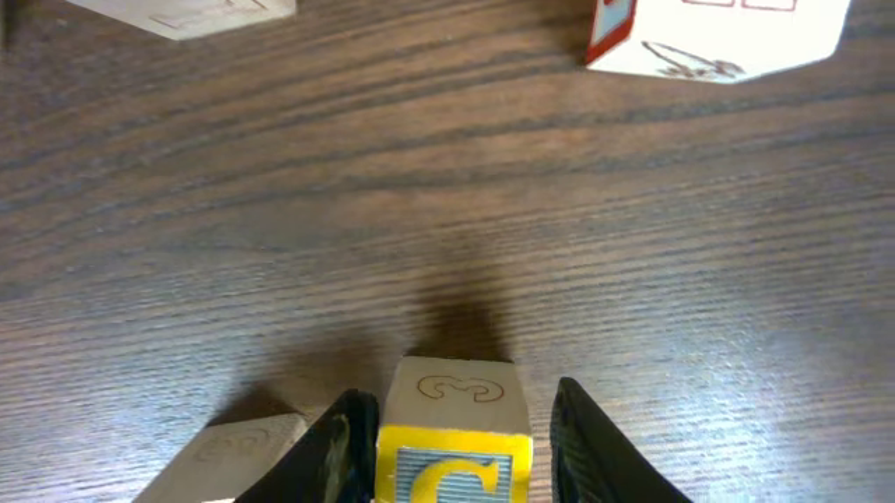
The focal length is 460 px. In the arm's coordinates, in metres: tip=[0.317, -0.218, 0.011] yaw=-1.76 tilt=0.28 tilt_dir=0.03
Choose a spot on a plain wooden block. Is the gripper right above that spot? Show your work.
Plain wooden block: pixel (231, 450)
Spot straight below the gripper: (443, 412)
Offset right in the image ≈ -0.052 m
Offset up in the image ≈ -0.017 m
Image right, in the arm's axes = (cos(yaw), sin(yaw)) = (cos(-1.76), sin(-1.76)) = (-0.188, -0.982)
Image up, in the arm's axes = (-sin(yaw), cos(yaw)) = (0.982, -0.188)
Move = offset right × image right + offset up × image up = -0.052 × (-0.188, -0.982) + (-0.017) × (0.982, -0.188) = (-0.007, 0.054) m
Goal = tip + move = (0.317, -0.218) + (-0.007, 0.054) = (0.310, -0.164) m
Distance to move = √((-0.007)² + 0.054²) = 0.054 m
Lined up (within 0.02 m)? 0.054 ≥ 0.02, so no
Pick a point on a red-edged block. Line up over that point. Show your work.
Red-edged block: pixel (713, 35)
Spot straight below the gripper: (443, 412)
Offset right in the image ≈ 0.042 m
Offset up in the image ≈ 0.070 m
Image right, in the arm's axes = (cos(yaw), sin(yaw)) = (cos(-1.76), sin(-1.76)) = (-0.188, -0.982)
Image up, in the arm's axes = (-sin(yaw), cos(yaw)) = (0.982, -0.188)
Move = offset right × image right + offset up × image up = 0.042 × (-0.188, -0.982) + 0.070 × (0.982, -0.188) = (0.061, -0.054) m
Goal = tip + move = (0.317, -0.218) + (0.061, -0.054) = (0.378, -0.272) m
Distance to move = √(0.061² + (-0.054)²) = 0.081 m
Lined up before moving (within 0.02 m)? 0.081 ≥ 0.02, so no
